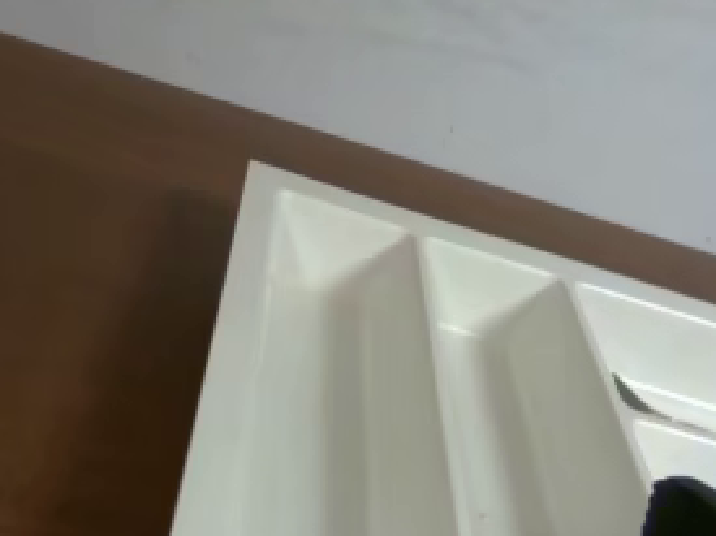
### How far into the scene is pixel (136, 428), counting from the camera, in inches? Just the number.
13

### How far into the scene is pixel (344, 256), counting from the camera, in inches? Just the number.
17

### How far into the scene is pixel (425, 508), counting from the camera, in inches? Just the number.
12

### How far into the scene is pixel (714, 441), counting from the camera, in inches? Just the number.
16

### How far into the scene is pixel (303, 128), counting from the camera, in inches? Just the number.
25

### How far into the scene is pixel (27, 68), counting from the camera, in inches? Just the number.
22

